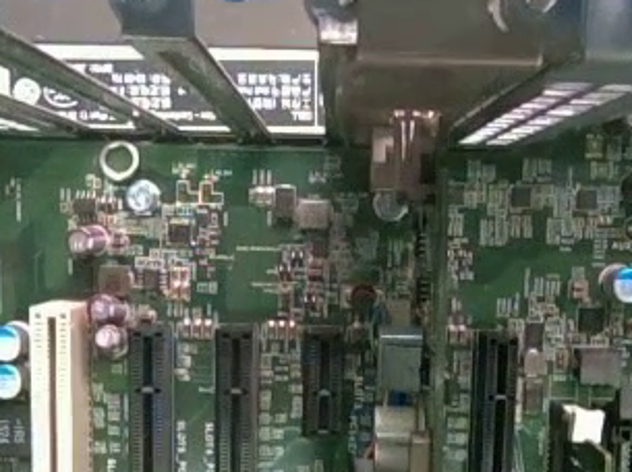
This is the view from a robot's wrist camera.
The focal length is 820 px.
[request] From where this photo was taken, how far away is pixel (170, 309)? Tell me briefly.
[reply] Pixel (170, 309) is at a depth of 195 mm.
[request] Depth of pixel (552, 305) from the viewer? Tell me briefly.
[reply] From the viewpoint of this photo, pixel (552, 305) is 193 mm away.
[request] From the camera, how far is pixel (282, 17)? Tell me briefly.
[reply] In camera coordinates, pixel (282, 17) has a depth of 89 mm.
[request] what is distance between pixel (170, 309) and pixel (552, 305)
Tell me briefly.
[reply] The straight-line distance between pixel (170, 309) and pixel (552, 305) is 91 mm.
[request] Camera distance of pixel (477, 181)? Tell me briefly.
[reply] Measured from the camera, pixel (477, 181) is 194 mm away.
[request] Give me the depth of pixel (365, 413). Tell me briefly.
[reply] The estimated depth of pixel (365, 413) from the camera is 194 mm.
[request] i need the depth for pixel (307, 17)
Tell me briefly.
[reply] The z-distance from the camera to pixel (307, 17) is 89 mm.
